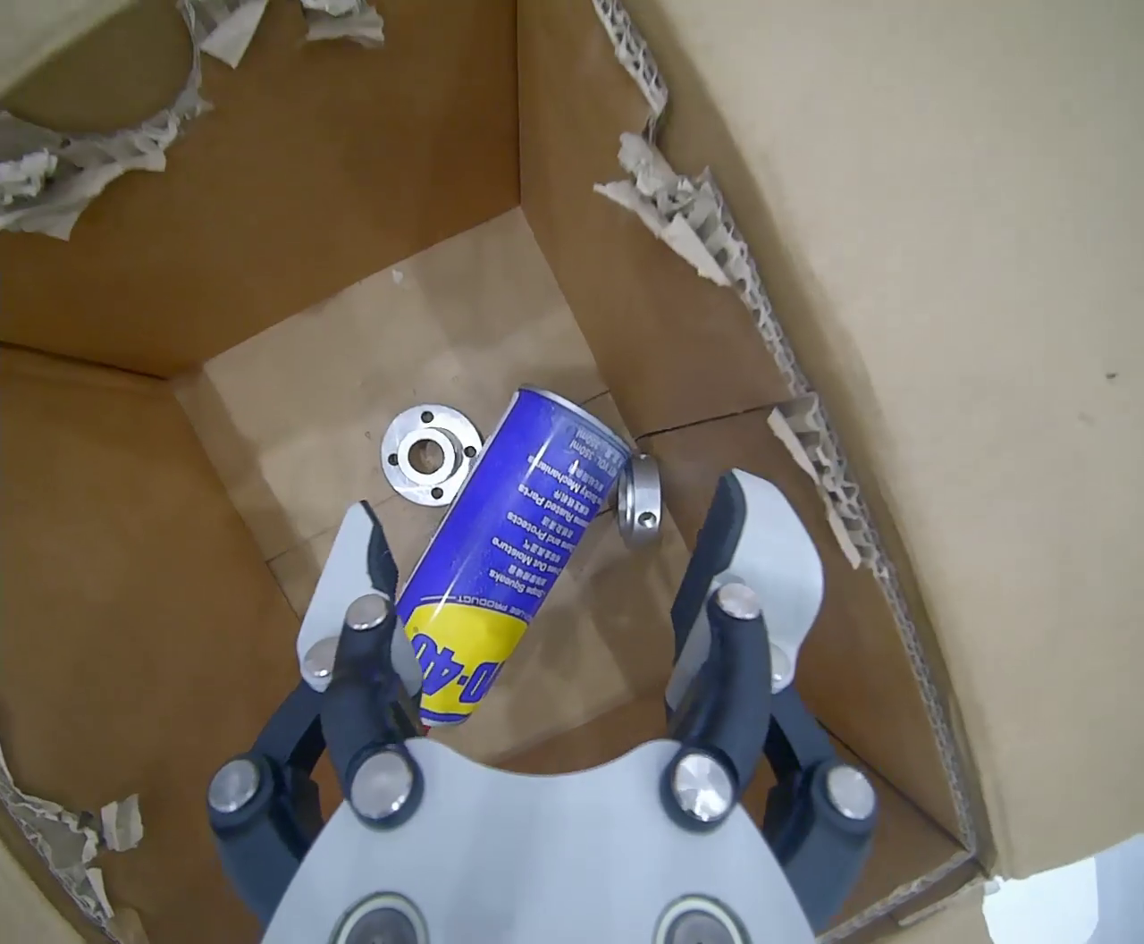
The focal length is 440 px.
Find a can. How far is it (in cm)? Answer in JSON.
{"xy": [550, 463], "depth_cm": 18.6}
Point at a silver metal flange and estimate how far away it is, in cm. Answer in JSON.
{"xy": [431, 443], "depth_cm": 23.9}
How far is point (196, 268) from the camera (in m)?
0.16
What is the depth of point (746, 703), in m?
0.07
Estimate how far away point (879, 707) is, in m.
0.13
